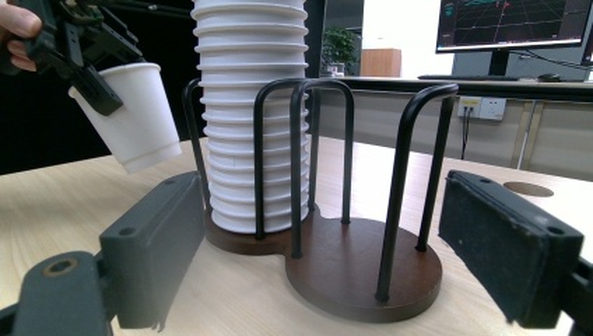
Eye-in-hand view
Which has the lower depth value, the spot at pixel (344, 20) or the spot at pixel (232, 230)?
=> The spot at pixel (232, 230), by the look of it.
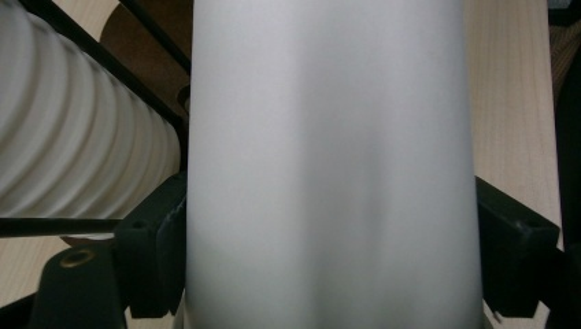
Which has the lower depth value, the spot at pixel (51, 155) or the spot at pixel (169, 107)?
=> The spot at pixel (51, 155), by the look of it.
